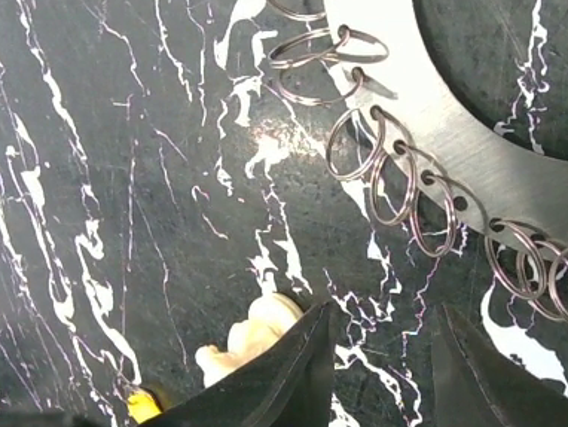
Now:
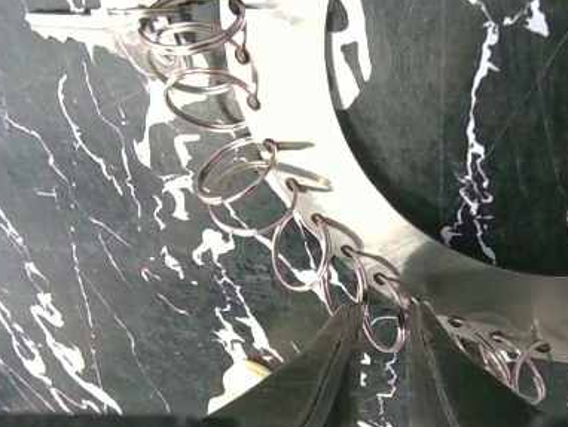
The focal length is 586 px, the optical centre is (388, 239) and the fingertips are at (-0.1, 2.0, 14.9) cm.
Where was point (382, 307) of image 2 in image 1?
[424, 222]
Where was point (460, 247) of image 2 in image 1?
[511, 140]
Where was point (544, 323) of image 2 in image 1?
out of view
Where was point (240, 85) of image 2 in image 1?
out of view
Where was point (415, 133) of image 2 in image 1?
[483, 17]
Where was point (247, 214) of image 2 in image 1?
[306, 117]
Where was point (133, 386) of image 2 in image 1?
[155, 330]
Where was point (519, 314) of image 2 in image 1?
[563, 212]
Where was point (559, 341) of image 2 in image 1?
out of view
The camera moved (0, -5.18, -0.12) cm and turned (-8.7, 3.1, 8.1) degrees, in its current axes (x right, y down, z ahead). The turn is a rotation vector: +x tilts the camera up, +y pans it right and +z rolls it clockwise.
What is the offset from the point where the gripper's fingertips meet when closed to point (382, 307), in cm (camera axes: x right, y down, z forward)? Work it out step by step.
Same point in image 1: (424, 222)
Lens distortion: small
Without the rotation = (424, 222) rotated by (8.7, -3.1, -8.1) degrees = (383, 129)
Parallax in y = 129 − 307 = -178 px
Pixels from centre = 129 − 239 = -110 px
Depth = (focal length × move down − pixels from centre × move ahead) ÷ parallax = (586 × (-5.18) − (-110) × (-0.12)) ÷ (-178) = (-3035.48 − 13.2) ÷ (-178) = -3048.68 ÷ (-178) = 17.1 cm
Right of the camera = (x − centre x) × depth ÷ focal length = (382 − 388) × 17.1 ÷ 586 = -0.2 cm
Down from the camera = (y − centre y) × depth ÷ focal length = (307 − 239) × 17.1 ÷ 586 = 2.0 cm
Offset = (right, down, depth) − fingertips = (-0.2, 2.0, 17.1) − (-0.1, 2.0, 14.9) = (-0.1, 0.0, 2.2) cm
Is that point where the fingertips would close? maybe
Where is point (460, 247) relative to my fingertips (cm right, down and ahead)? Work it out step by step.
Same point in image 1: (511, 140)
Lens distortion: small
Without the rotation = (511, 140) rotated by (8.7, -3.1, -8.1) degrees = (461, 32)
Parallax in y = 32 − 247 = -215 px
Pixels from centre = 32 − 239 = -207 px
Depth = (focal length × move down − pixels from centre × move ahead) ÷ parallax = (586 × (-5.18) − (-207) × (-0.12)) ÷ (-215) = (-3035.48 − 24.84) ÷ (-215) = -3060.32 ÷ (-215) = 14.2 cm
Right of the camera = (x − centre x) × depth ÷ focal length = (460 − 388) × 14.2 ÷ 586 = 1.7 cm
Down from the camera = (y − centre y) × depth ÷ focal length = (247 − 239) × 14.2 ÷ 586 = 0.2 cm
Offset = (right, down, depth) − fingertips = (1.7, 0.2, 14.2) − (-0.1, 2.0, 14.9) = (1.8, -1.8, -0.7) cm
Is that point where the fingertips would close? maybe
